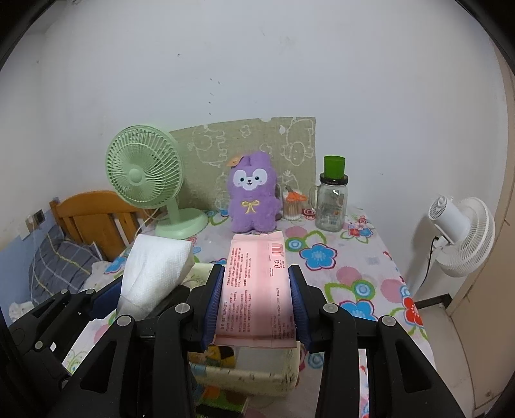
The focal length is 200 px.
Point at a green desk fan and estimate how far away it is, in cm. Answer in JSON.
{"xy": [144, 164], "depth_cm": 36.8}
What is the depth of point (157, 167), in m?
0.380
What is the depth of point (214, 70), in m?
0.438
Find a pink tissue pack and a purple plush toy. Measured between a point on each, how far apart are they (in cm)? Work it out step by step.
Pink tissue pack: at (256, 309), depth ≈ 9.1 cm
Purple plush toy: at (254, 205), depth ≈ 48.8 cm
Offset across the image ≈ 8.2 cm
Depth offset = 48.8 − 9.1 = 39.7 cm
Straight-line distance = √(offset across the image² + depth offset²) = √(8.2² + 39.7²) = 40.5 cm
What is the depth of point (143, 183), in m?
0.389
